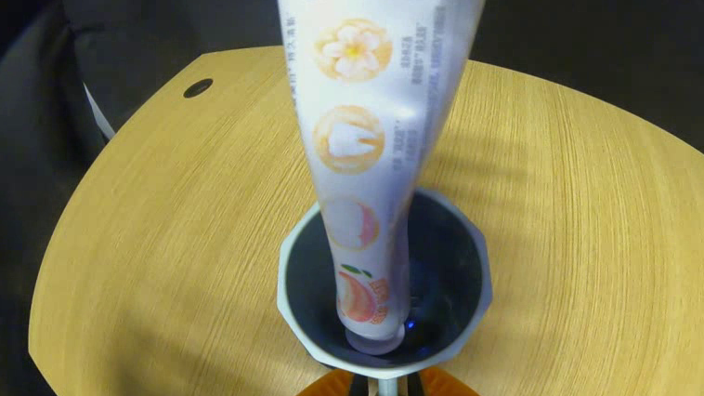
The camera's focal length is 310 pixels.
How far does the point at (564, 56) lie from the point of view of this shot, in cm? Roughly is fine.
26 centimeters
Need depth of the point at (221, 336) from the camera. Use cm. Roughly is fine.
18 centimeters
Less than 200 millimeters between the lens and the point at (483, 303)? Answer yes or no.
yes
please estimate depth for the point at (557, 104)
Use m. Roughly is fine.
0.27 meters
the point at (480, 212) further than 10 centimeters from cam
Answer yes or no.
yes
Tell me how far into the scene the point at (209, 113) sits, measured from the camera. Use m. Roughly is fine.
0.34 meters
